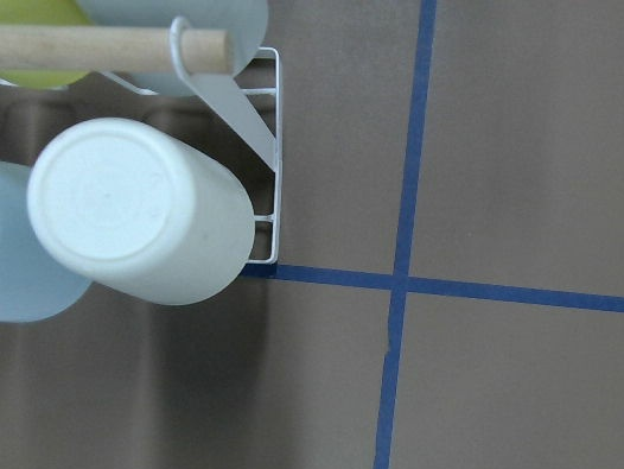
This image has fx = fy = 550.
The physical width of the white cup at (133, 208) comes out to 5.7 centimeters.
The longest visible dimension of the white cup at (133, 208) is 9.6 centimeters.
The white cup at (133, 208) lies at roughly 19.0 centimeters from the camera.
